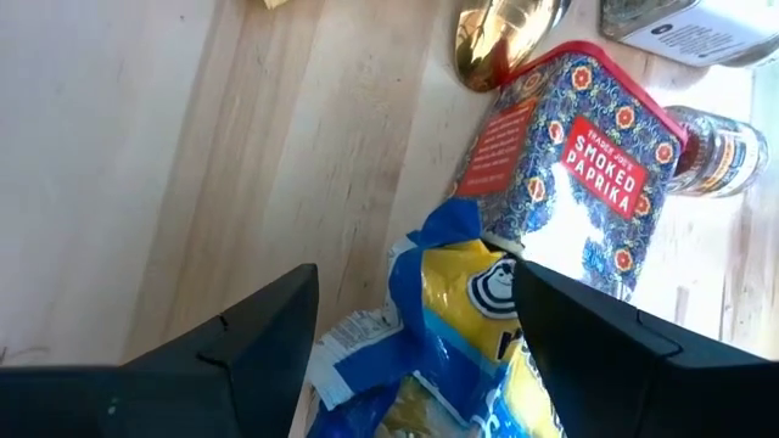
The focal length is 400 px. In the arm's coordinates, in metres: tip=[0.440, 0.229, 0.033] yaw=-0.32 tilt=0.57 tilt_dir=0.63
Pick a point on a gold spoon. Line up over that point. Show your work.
Gold spoon: at (499, 31)
Where the gripper would land: (426, 284)
Gap right in the picture ≈ 0.047 m
Gap up in the picture ≈ 0.099 m
Picture right, in the arm's axes = (cos(yaw), sin(yaw)) = (cos(-0.32), sin(-0.32)) = (0.949, -0.315)
Picture up, in the arm's axes = (-sin(yaw), cos(yaw)) = (0.315, 0.949)
Move = gap right × picture right + gap up × picture up = 0.047 × (0.949, -0.315) + 0.099 × (0.315, 0.949) = (0.076, 0.079) m
New position = tip + move = (0.440, 0.229) + (0.076, 0.079) = (0.516, 0.308) m
Length of the move = √(0.076² + 0.079²) = 0.110 m
Lined up before moving (within 0.02 m)? 0.110 ≥ 0.02, so no
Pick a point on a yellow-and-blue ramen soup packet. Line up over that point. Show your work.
Yellow-and-blue ramen soup packet: at (469, 305)
Where the gripper would land: (426, 284)
Gap right in the picture ≈ 0.010 m
Gap up in the picture ≈ -0.005 m
Picture right, in the arm's axes = (cos(yaw), sin(yaw)) = (cos(-0.32), sin(-0.32)) = (0.949, -0.315)
Picture up, in the arm's axes = (-sin(yaw), cos(yaw)) = (0.315, 0.949)
Move = gap right × picture right + gap up × picture up = 0.010 × (0.949, -0.315) + (-0.005) × (0.315, 0.949) = (0.008, -0.008) m
New position = tip + move = (0.440, 0.229) + (0.008, -0.008) = (0.448, 0.221) m
Length of the move = √(0.008² + (-0.008)²) = 0.011 m
Lined up before moving (within 0.02 m)? 0.011 < 0.02, so yes
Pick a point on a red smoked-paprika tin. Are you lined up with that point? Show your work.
Red smoked-paprika tin: at (572, 159)
Where the gripper would land: (426, 284)
Gap right in the picture ≈ 0.051 m
Gap up in the picture ≈ 0.039 m
Picture right, in the arm's axes = (cos(yaw), sin(yaw)) = (cos(-0.32), sin(-0.32)) = (0.949, -0.315)
Picture up, in the arm's axes = (-sin(yaw), cos(yaw)) = (0.315, 0.949)
Move = gap right × picture right + gap up × picture up = 0.051 × (0.949, -0.315) + 0.039 × (0.315, 0.949) = (0.061, 0.021) m
New position = tip + move = (0.440, 0.229) + (0.061, 0.021) = (0.501, 0.250) m
Length of the move = √(0.061² + 0.021²) = 0.065 m
Lined up (within 0.02 m)? 0.065 ≥ 0.02, so no
